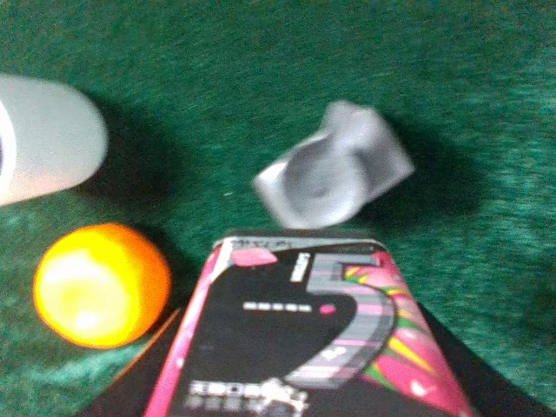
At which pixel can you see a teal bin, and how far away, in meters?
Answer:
Not found.
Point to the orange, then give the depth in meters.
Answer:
column 100, row 281, 0.30 metres
